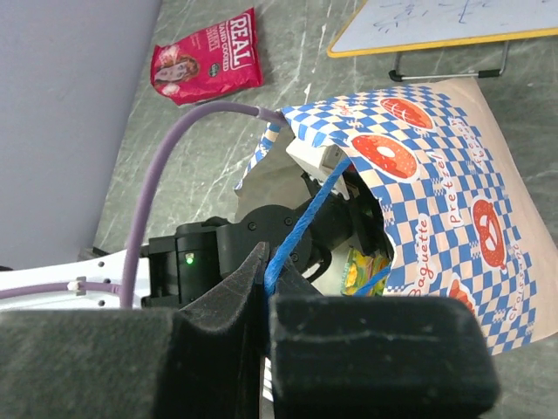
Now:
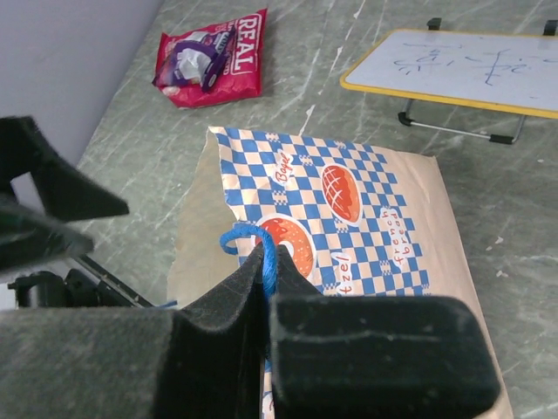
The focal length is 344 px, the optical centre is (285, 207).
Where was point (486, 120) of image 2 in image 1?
[471, 60]
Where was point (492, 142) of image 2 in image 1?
[481, 78]
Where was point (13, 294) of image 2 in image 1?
hidden
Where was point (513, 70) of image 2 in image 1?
[483, 5]
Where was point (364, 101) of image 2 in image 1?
[356, 69]
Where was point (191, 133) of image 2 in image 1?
[204, 135]
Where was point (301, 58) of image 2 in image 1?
[290, 44]
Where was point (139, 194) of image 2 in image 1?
[168, 200]
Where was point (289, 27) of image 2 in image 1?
[273, 18]
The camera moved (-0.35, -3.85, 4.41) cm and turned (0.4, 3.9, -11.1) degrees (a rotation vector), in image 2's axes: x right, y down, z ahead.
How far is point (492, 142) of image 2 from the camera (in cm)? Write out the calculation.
In image 1: (481, 78)
Lens distortion: small
Corrected for the turn = (481, 78) rotated by (-0.4, -3.9, 11.1) degrees = (471, 122)
Shift in x = 471 − 492 = -21 px
Pixels from centre = 471 − 285 = 186 px
Depth = (focal length × move right − pixels from centre × move ahead) ÷ shift = (344 × (-0.35) − 186 × 4.41) ÷ (-21) = (-120.4 − 820.26) ÷ (-21) = -940.66 ÷ (-21) = 44.8 cm
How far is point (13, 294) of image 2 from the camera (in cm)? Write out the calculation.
In image 1: hidden, so can't triangulate
Depth by eye ≈ 50.5 cm
